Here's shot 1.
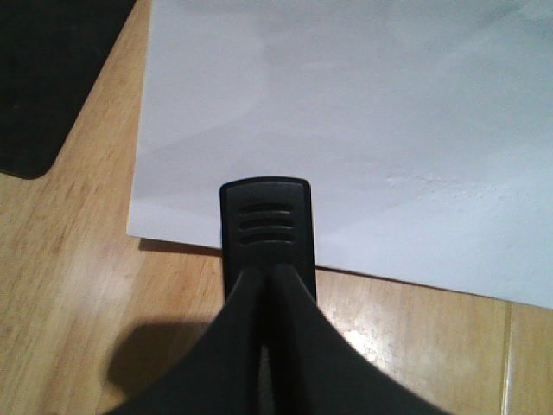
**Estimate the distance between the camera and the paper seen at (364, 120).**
Maybe 25.9 cm.

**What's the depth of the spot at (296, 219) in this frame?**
Approximately 14.5 cm.

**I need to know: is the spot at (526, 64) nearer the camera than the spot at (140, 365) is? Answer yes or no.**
No

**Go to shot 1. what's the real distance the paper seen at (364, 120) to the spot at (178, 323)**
approx 15.8 cm

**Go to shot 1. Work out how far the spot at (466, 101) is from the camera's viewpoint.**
Maybe 26.1 cm.

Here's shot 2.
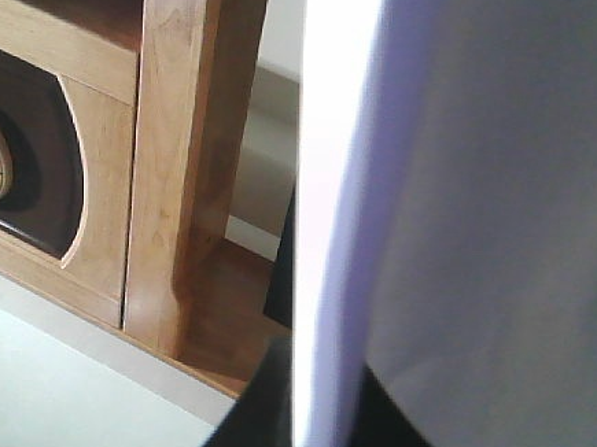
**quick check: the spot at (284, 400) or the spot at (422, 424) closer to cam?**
It's the spot at (284, 400).

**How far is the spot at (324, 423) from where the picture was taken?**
The spot at (324, 423) sits about 9.6 cm away.

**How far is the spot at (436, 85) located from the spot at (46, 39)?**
41.9 cm

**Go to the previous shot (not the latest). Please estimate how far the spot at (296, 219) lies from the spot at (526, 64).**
Estimated: 22.0 cm.

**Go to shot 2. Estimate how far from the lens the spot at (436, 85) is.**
It's about 43.2 cm away.

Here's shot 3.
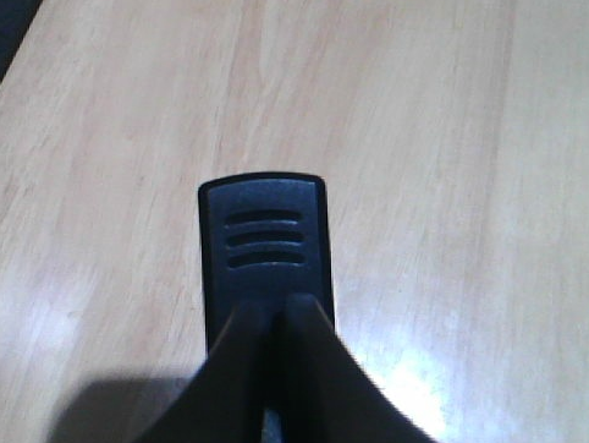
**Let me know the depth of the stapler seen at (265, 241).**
Estimated at 14.5 cm.

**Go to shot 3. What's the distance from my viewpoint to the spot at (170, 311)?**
Looks like 23.2 cm.

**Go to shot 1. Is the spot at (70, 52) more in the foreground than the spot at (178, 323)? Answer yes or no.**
No

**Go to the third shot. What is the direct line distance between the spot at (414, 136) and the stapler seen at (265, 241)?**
Somewhere around 12.8 cm.

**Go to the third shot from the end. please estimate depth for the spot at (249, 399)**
Depth: 6.1 cm.

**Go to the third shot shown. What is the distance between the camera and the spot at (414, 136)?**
I'd estimate 25.2 cm.

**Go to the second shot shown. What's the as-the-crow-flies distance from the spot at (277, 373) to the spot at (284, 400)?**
I'd say 0.8 cm.

